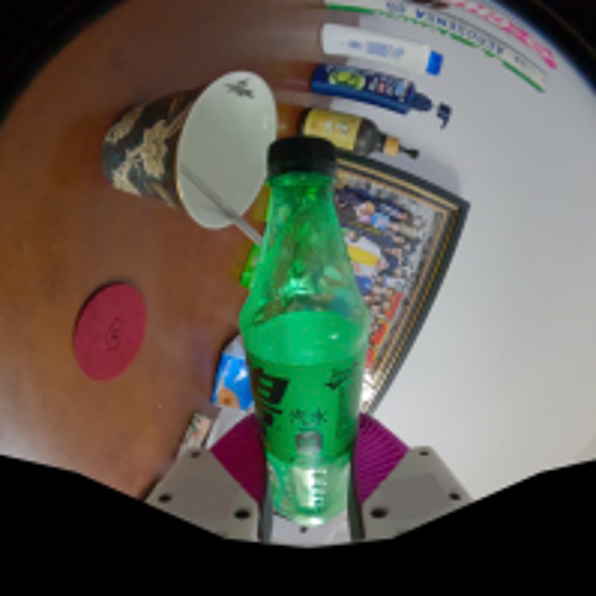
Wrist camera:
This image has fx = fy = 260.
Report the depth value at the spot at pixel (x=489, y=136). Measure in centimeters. Approx. 39.4 cm.
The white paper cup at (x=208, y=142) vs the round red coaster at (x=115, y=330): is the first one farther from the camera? No.
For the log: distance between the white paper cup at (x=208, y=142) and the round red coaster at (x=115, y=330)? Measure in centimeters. Approx. 17.3 cm.
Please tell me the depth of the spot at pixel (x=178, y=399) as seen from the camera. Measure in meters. Approx. 0.342 m.
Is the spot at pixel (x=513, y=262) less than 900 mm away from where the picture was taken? Yes.
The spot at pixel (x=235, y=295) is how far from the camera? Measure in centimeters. Approx. 43.2 cm.
